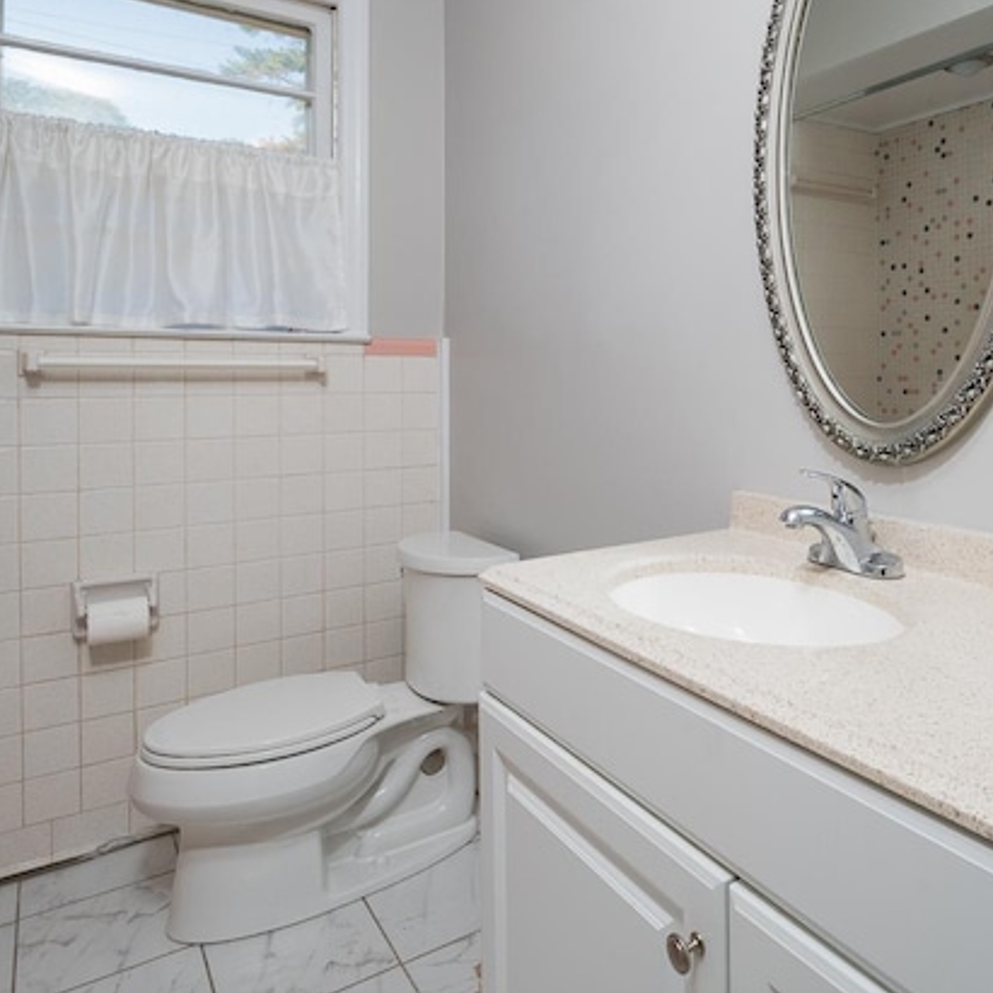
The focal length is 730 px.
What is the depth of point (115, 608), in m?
1.777
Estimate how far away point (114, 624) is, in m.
1.727
